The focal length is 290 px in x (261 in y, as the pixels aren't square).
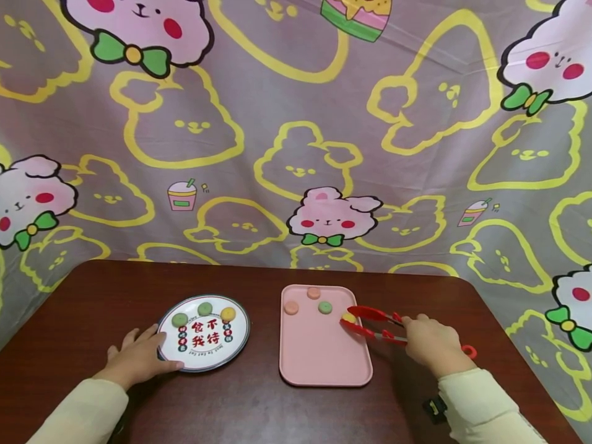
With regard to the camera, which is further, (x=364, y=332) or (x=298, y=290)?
(x=298, y=290)

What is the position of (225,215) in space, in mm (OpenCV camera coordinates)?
(-155, -15, 644)

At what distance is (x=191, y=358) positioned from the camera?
1.743 ft

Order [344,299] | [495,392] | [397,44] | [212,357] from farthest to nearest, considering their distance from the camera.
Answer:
[344,299]
[212,357]
[397,44]
[495,392]

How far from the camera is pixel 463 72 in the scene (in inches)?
17.38

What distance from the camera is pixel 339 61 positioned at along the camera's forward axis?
413mm

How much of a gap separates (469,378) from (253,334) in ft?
1.228

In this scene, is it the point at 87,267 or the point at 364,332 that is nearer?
the point at 364,332

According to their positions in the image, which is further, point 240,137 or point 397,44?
point 240,137

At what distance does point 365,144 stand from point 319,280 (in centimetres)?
39.7

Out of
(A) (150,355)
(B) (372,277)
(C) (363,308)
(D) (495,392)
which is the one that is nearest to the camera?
(D) (495,392)

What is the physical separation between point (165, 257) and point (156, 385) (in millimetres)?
327

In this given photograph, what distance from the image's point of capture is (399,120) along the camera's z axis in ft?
1.526

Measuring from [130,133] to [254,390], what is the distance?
524mm

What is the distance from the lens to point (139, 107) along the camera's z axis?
45.9 centimetres

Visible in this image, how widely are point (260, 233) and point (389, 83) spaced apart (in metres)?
0.422

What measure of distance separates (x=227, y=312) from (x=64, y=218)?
42.3 centimetres

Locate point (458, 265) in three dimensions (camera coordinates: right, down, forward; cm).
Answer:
(42.1, 12.6, 76.1)

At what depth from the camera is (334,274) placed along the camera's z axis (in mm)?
763

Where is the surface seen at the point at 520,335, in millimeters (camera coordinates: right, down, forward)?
(467, 262, 610)

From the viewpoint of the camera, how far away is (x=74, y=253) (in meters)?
0.682

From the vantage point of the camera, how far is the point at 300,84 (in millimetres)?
439

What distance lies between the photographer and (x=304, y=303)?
0.656m
